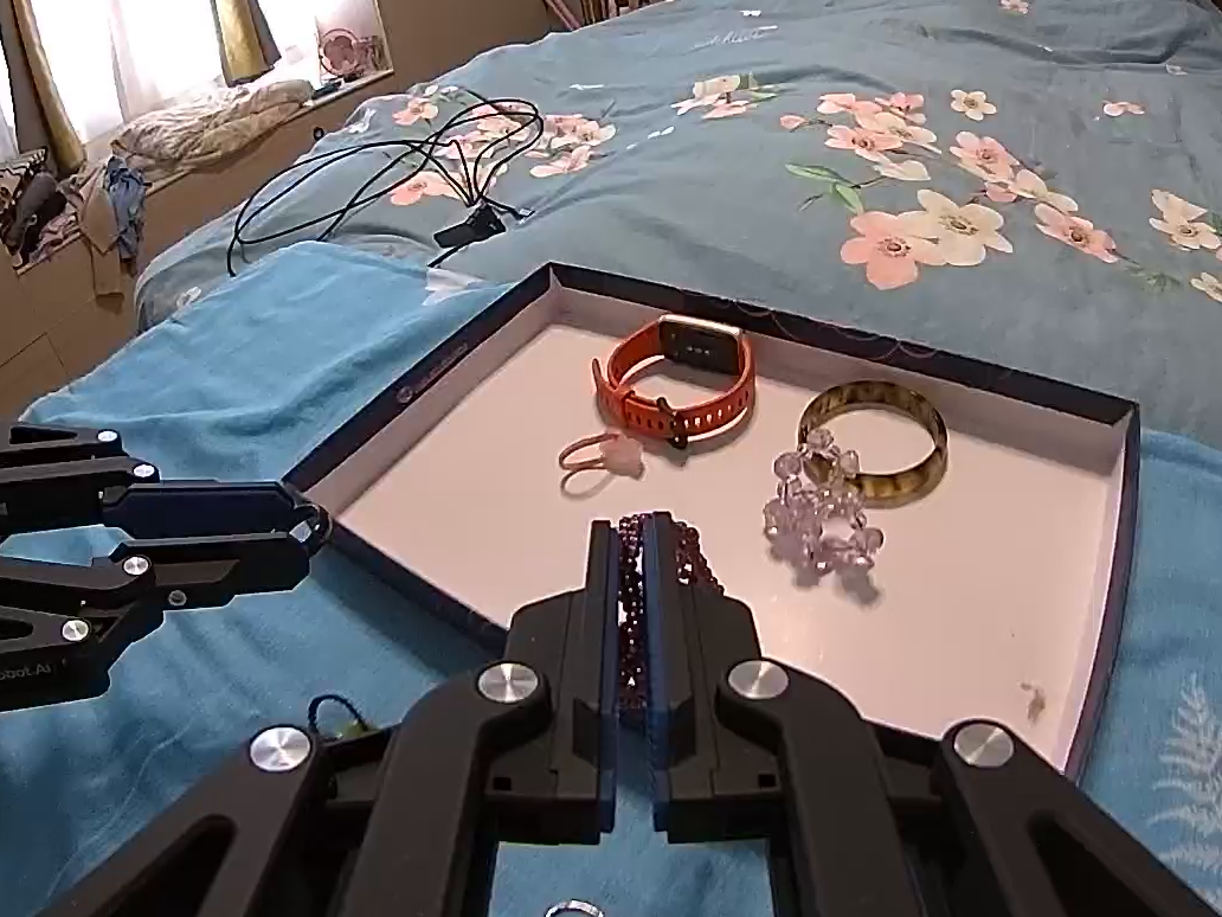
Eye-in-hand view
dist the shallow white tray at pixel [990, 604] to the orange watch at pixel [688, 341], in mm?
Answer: approx. 177 mm
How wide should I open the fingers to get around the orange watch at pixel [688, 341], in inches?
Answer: approx. 2.8 in
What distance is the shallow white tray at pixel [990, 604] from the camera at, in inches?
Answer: approx. 8.5 in
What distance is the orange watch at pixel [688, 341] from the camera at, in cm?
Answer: approx. 33.3 cm
